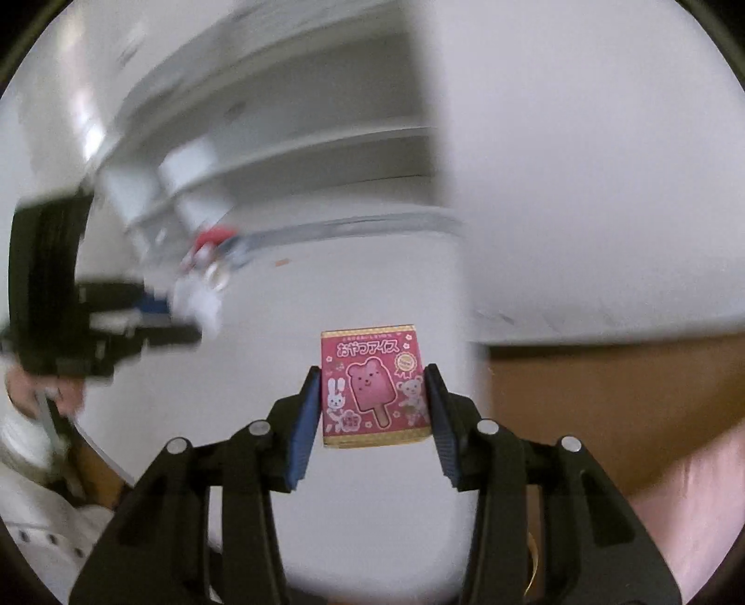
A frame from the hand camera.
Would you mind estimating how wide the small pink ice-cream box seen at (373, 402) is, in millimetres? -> About 40 millimetres
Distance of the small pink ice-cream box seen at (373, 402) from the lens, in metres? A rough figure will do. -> About 0.11 metres
